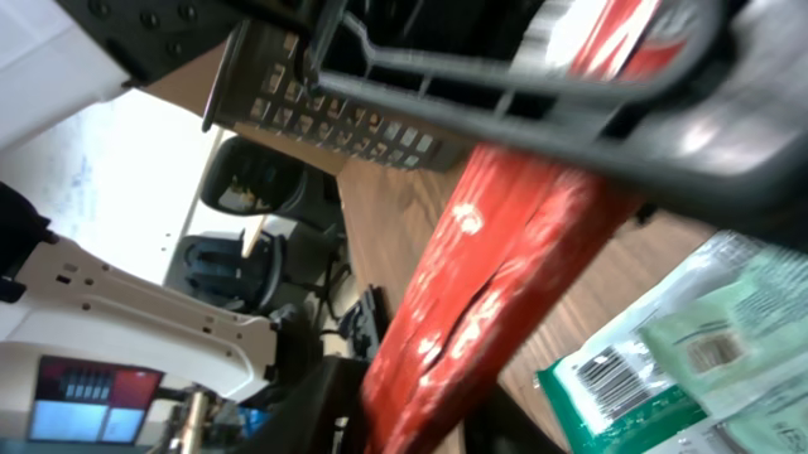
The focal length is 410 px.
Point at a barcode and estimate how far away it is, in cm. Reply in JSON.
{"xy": [610, 380], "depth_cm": 25.1}
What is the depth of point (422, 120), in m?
0.06
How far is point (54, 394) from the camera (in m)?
1.32
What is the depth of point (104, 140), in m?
2.28
